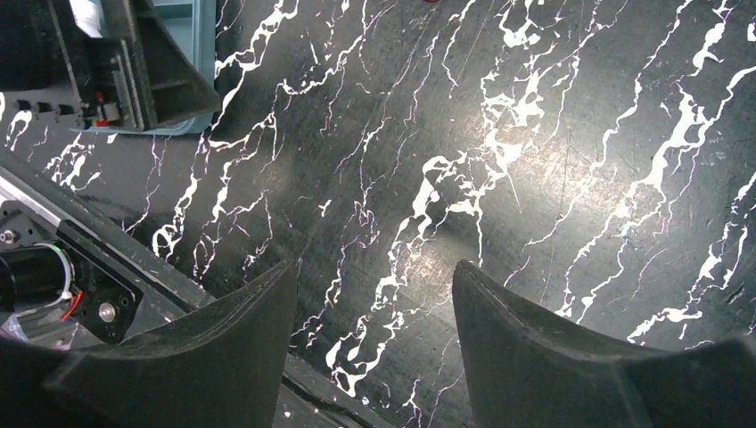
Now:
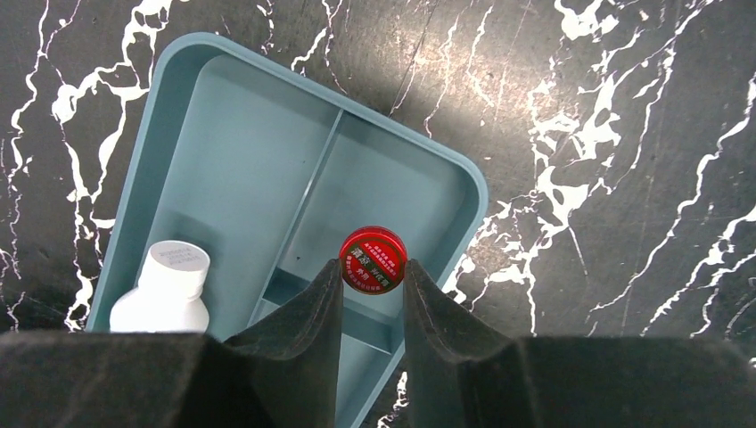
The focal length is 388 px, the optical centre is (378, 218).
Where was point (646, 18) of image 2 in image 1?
[559, 36]
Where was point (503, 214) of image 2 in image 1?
[461, 160]
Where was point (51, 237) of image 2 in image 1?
[183, 150]
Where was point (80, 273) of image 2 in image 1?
[192, 175]
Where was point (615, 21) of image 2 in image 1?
[538, 37]
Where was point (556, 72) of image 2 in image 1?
[500, 67]
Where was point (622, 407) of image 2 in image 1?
on the gripper
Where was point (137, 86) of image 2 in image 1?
[253, 63]
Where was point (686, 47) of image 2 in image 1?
[587, 55]
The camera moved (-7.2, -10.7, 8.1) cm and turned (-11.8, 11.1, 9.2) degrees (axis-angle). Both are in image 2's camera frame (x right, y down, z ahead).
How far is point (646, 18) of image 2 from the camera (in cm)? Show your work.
Same point in image 1: (559, 36)
Lens distortion: small
Corrected for the turn = (559, 36) rotated by (11.8, -11.1, -9.2) degrees = (453, -81)
Disparity in x = 453 − 646 = -193 px
Pixels from centre = 453 − 378 = 75 px
Depth = (focal length × move right − pixels from centre × move ahead) ÷ disparity = (388 × (-7.2) − 75 × 8.1) ÷ (-193) = (-2793.6 − 607.5) ÷ (-193) = -3401.1 ÷ (-193) = 17.6 cm
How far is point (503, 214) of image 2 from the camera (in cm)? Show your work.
Same point in image 1: (461, 160)
Lens distortion: small
Corrected for the turn = (461, 160) rotated by (11.8, -11.1, -9.2) degrees = (370, 70)
Disparity in y = 70 − 214 = -144 px
Pixels from centre = 70 − 218 = -148 px
Depth = (focal length × move down − pixels from centre × move ahead) ÷ disparity = (388 × (-10.7) − (-148) × 8.1) ÷ (-144) = (-4151.6 − (-1198.8)) ÷ (-144) = -2952.8 ÷ (-144) = 20.5 cm
